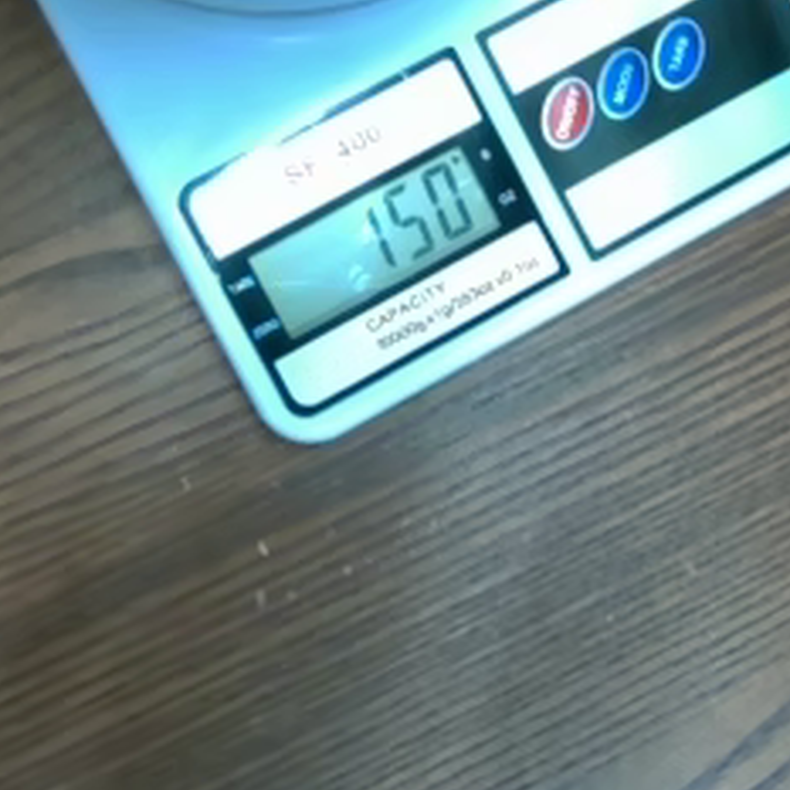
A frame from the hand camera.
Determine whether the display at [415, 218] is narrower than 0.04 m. Yes
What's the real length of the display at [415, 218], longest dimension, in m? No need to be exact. Roughly 0.05 m
